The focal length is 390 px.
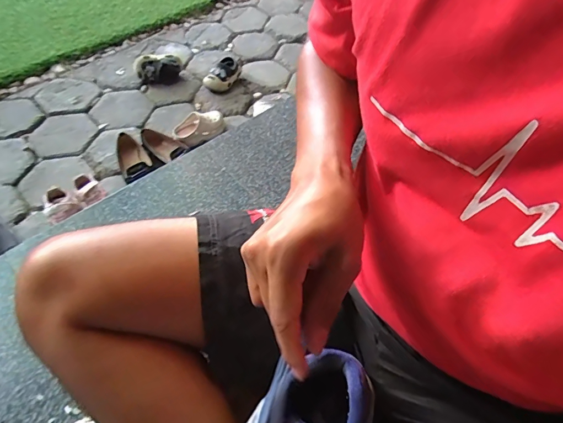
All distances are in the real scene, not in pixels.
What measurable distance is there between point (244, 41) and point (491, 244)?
58.74 inches

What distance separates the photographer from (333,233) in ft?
0.872

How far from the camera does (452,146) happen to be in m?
0.241

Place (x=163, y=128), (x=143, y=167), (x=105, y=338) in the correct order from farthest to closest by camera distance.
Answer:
(x=163, y=128) → (x=143, y=167) → (x=105, y=338)

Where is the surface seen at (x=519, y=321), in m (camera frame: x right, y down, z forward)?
(0.152, 0.070, 0.249)

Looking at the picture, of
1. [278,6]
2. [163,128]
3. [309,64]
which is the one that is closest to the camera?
[309,64]

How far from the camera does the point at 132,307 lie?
40.1cm

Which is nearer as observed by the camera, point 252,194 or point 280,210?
point 280,210

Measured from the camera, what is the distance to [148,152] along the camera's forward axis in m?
1.186

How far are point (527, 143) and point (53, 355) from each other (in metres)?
0.429

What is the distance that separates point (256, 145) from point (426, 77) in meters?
0.810

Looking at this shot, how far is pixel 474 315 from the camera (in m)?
0.280

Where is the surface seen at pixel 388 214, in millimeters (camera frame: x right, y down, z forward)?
(91, 3, 332)

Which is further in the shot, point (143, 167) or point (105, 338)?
point (143, 167)

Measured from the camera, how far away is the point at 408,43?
23.7cm

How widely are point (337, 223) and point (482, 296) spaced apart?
0.114m

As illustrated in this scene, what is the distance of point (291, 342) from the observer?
24.9 centimetres

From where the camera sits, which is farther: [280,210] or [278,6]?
[278,6]

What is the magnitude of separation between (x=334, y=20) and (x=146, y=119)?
108.1 centimetres

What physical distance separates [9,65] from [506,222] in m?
1.675

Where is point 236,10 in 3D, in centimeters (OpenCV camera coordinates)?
(-19.2, -85.1, 166.0)

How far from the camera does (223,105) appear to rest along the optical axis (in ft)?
4.269

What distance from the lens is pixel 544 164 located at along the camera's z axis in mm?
206
